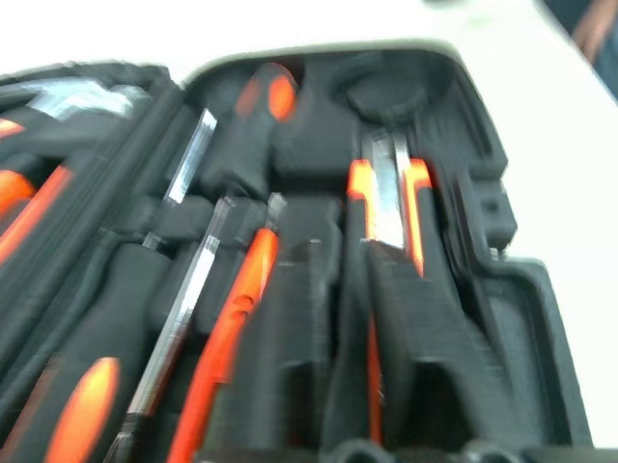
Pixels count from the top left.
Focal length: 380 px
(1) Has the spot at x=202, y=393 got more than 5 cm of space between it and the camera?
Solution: yes
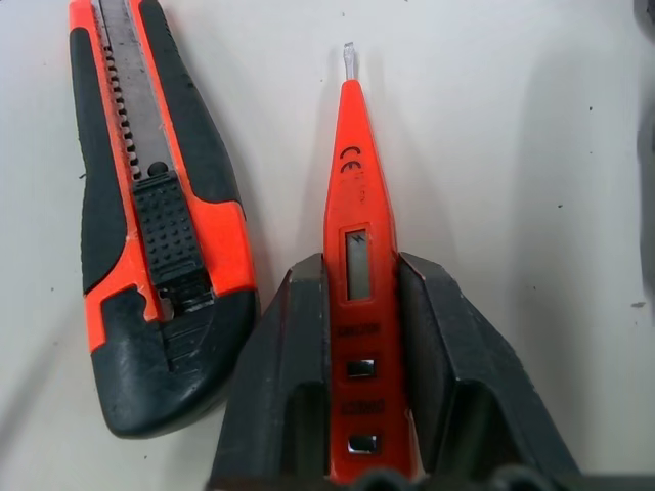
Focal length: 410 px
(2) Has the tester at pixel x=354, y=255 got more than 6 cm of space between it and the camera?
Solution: yes
